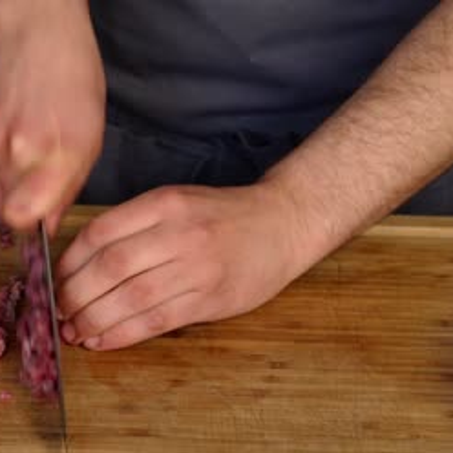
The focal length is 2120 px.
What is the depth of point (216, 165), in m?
1.658
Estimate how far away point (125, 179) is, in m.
1.706
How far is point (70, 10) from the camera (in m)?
1.481
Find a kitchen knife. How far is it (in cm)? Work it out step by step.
Pixel: (55, 333)
Endpoints: (41, 221), (66, 448)
Span in the image = √((66 - 41)² + (448 - 221)²) = 228 px
Real span ≈ 14.5 cm
Depth = focal length × real span / span in the image = 2120 × 14.5 / 228 = 134.8 cm
